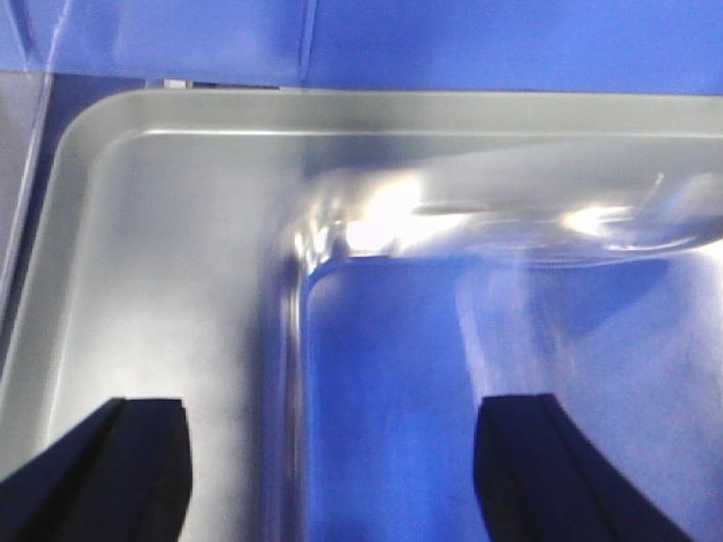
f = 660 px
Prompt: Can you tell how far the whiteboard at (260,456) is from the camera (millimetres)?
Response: This photo doesn't show any whiteboard.

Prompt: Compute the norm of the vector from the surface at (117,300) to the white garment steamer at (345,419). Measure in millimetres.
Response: This photo doesn't show any white garment steamer.

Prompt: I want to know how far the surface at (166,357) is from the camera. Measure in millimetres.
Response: around 217 millimeters

